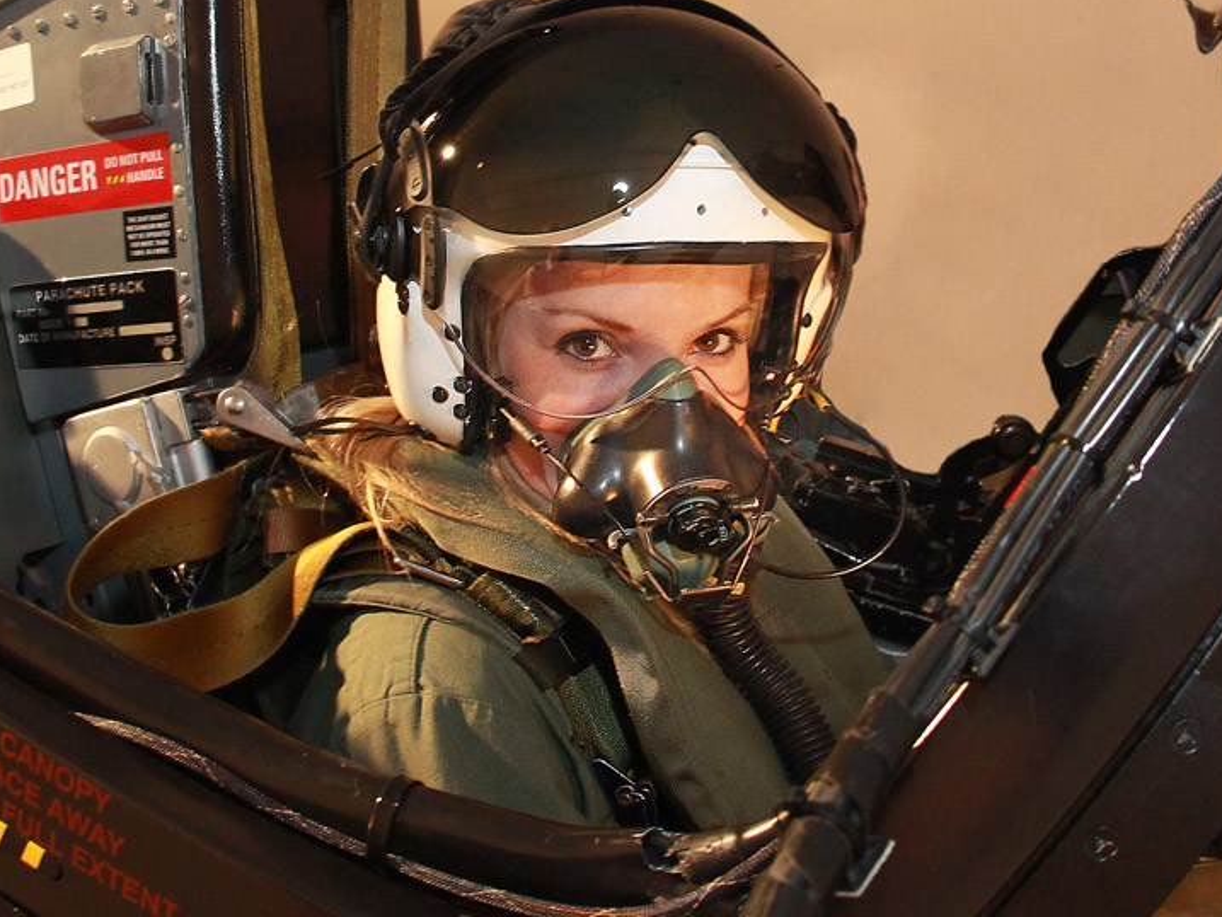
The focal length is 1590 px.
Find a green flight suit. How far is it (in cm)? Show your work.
Location: (508, 721)
Endpoints: (329, 640), (861, 696)
Size in the image = √((861 − 329)² + (696 − 640)²) = 535 px
Real size ≈ 28.3 cm
Distance = focal length × real size ÷ size in the image = 1590 × 28.3 ÷ 535 = 84.1 cm
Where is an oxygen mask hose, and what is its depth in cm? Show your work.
Location: (691, 537)
Endpoints: (629, 391), (810, 772)
Size in the image = √((810 − 629)² + (772 − 391)²) = 422 px
Real size ≈ 22.8 cm
Distance = focal length × real size ÷ size in the image = 1590 × 22.8 ÷ 422 = 85.9 cm
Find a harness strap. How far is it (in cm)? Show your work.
Location: (290, 594)
Endpoints: (86, 547), (607, 686)
Size in the image = √((607 − 86)² + (686 − 547)²) = 539 px
Real size ≈ 30.1 cm
Distance = focal length × real size ÷ size in the image = 1590 × 30.1 ÷ 539 = 88.8 cm
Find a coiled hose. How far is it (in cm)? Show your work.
Location: (764, 680)
Endpoints: (704, 595), (820, 764)
Size in the image = √((820 − 704)² + (764 − 595)²) = 205 px
Real size ≈ 11.9 cm
Distance = focal length × real size ÷ size in the image = 1590 × 11.9 ÷ 205 = 92.3 cm
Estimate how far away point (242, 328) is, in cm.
109.5
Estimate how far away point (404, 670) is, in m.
0.788
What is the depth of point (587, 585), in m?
0.856
